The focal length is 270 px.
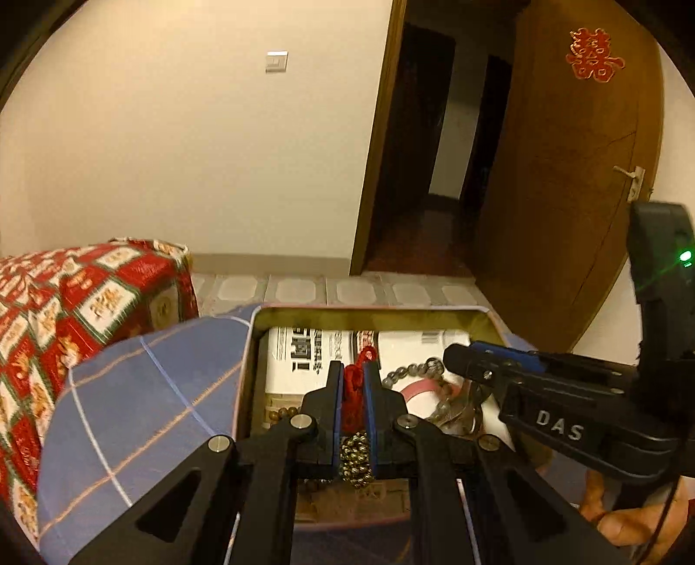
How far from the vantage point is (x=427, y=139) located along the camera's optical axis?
2.374 metres

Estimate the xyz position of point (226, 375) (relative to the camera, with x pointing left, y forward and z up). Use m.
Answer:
(0.098, 0.190, -0.060)

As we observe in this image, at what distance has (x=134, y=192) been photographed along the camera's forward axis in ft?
3.037

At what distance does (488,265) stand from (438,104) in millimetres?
1948

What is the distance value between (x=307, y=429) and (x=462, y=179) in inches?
128.37

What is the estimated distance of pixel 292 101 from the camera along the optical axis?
0.852 meters

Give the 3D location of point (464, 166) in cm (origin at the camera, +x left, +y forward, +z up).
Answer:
(-131.4, 258.5, 151.8)

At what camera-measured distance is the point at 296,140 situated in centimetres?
96.5

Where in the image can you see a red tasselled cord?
[354,391]

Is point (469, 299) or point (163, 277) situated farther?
point (469, 299)

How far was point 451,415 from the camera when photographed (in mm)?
181

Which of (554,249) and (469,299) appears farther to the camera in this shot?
(469,299)

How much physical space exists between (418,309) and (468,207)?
3155 millimetres

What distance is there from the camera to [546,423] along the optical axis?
0.214 feet

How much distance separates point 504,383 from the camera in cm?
10.5

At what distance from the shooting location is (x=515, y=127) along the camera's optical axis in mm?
1029

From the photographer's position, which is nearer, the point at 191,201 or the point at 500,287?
the point at 191,201

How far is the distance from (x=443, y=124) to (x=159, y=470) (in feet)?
10.244
